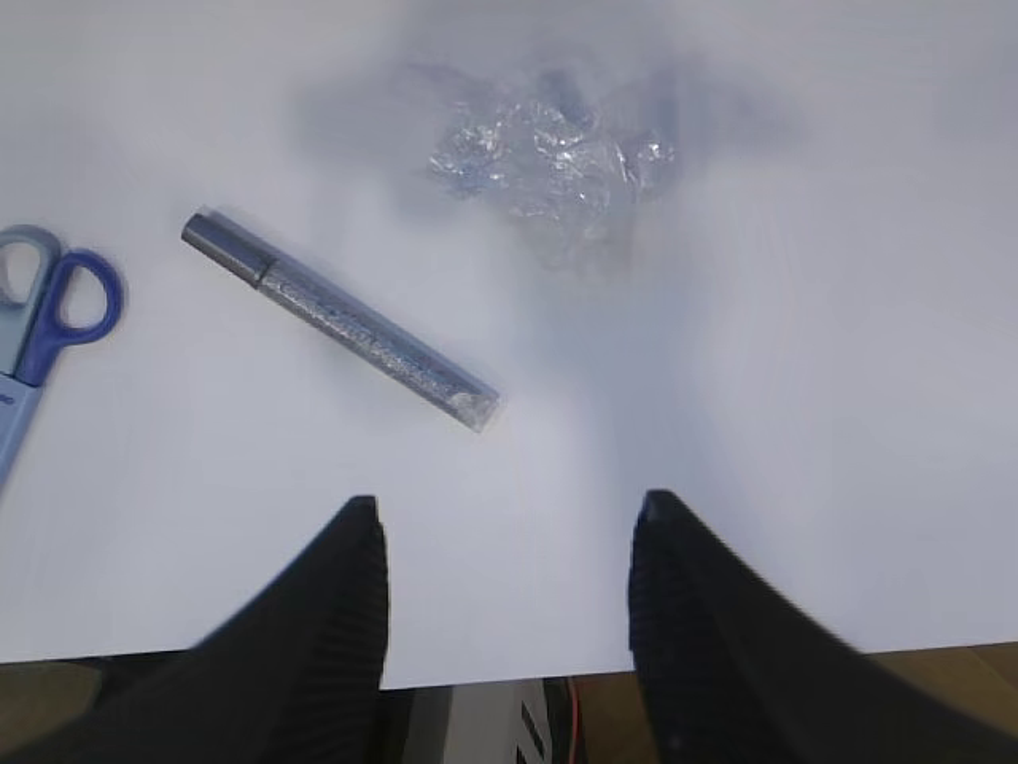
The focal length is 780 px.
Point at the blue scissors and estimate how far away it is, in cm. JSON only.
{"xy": [34, 330], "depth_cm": 29.7}
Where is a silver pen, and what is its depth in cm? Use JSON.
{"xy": [291, 285], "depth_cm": 28.7}
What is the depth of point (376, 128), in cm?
28.7
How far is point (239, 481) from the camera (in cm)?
31.1
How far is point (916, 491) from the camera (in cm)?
30.6
